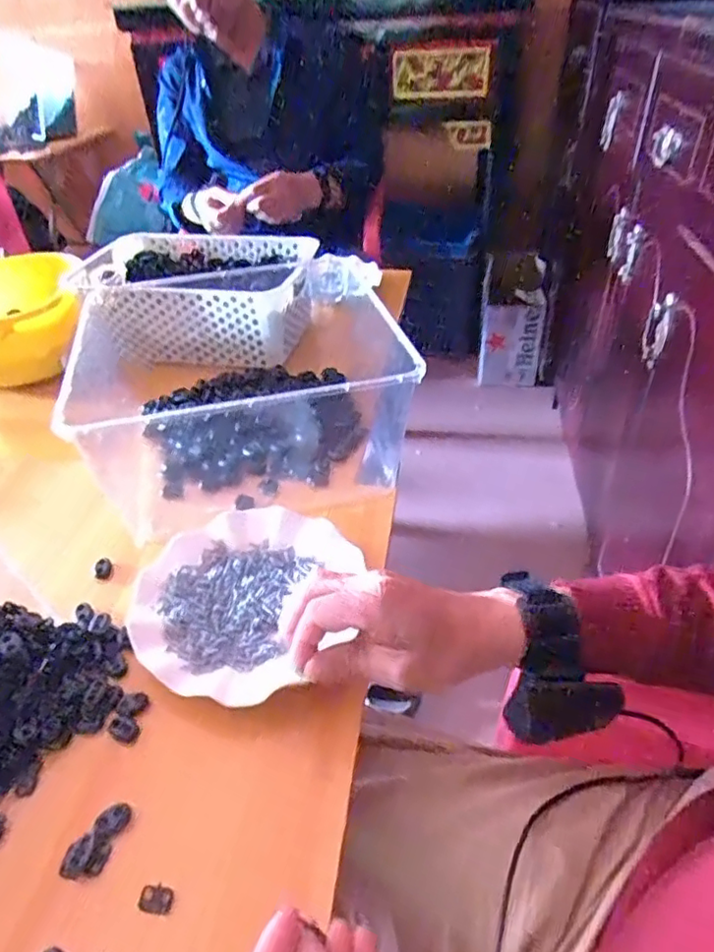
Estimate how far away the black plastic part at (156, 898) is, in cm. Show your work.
Edge pixels: (138, 900), (174, 899)
Physical size ≈ 2.0 cm
Apparent size = √((174 - 138)² + (900 - 899)²) = 36 px
Focal length ≈ 600 px
Depth = focal length · physical size / apparent size = 600 · 2.0 / 36 = 33.3 cm
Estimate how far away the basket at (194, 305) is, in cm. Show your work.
Edge pixels: (85, 302), (311, 307)
Physical size ≈ 31.9 cm
Apparent size = √((311 - 85)² + (307 - 302)²) = 226 px
Depth = focal length · physical size / apparent size = 600 · 31.9 / 226 = 84.7 cm
